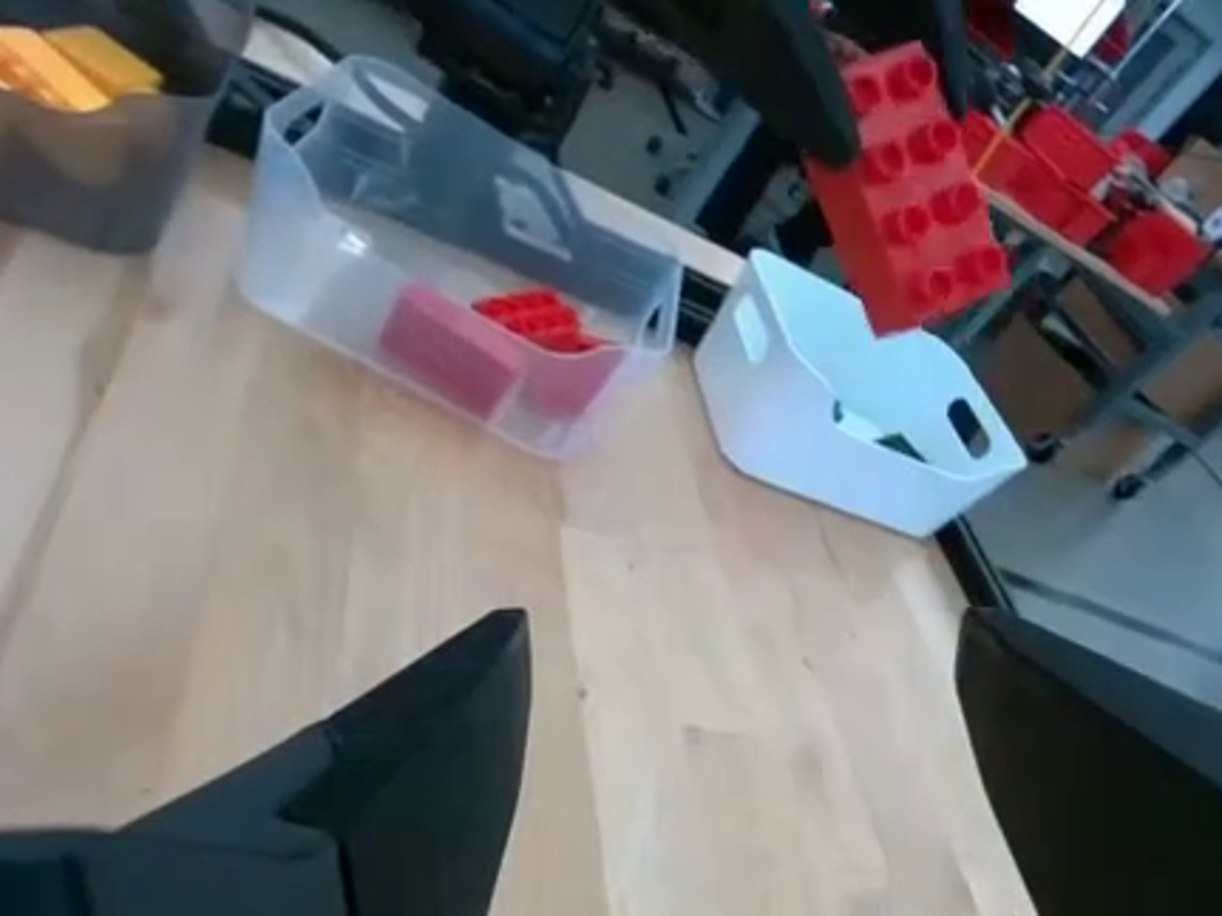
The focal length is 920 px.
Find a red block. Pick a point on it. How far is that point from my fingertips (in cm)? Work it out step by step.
Where the fingertips would meet: pixel (743, 646), depth ≈ 10.9 cm
Red block: pixel (905, 208), depth ≈ 20.6 cm
Forward = object depth − fingertip depth = 20.6 − 10.9 = 9.7 cm
Right of the fingertips ≈ 4.6 cm
Down from the fingertips ≈ -8.1 cm
Distance = √(forward² + right² + down²) = √(9.7² + 4.6² + (-8.1)²) = 13.4 cm
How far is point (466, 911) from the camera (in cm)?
8.3
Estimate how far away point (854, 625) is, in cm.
47.9
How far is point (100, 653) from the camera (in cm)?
25.5
